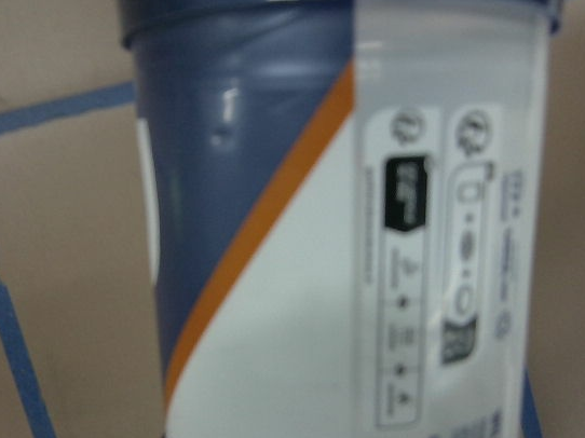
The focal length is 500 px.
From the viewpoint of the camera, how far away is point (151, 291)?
9.31 inches

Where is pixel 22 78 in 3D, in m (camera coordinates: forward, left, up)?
(0.226, 0.122, 0.063)

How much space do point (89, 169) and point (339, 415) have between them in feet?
0.615

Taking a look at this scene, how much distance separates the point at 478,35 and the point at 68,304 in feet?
0.696

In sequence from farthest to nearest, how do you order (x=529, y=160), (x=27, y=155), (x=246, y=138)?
(x=27, y=155), (x=529, y=160), (x=246, y=138)

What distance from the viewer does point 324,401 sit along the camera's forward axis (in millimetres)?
83

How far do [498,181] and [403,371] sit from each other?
0.066 m

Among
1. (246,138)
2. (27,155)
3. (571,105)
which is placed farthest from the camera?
(571,105)

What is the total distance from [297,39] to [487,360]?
0.110 metres

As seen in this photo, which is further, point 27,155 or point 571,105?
point 571,105

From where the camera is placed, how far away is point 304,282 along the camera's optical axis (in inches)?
3.11

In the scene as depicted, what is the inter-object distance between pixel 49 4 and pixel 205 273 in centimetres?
20.2

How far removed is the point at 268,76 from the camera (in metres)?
0.074

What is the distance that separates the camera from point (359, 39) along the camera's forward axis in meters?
0.074

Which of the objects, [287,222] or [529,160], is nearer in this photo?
[287,222]

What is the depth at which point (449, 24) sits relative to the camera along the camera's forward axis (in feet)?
0.257

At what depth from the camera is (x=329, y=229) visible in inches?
3.07

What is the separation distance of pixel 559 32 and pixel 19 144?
269 mm

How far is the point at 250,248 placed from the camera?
0.259ft

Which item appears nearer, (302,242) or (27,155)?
(302,242)

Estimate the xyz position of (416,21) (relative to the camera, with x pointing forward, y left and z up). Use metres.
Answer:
(0.076, -0.018, 0.029)

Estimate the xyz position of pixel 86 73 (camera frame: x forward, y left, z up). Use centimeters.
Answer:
(22.9, 9.4, 6.6)

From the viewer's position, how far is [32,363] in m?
0.229
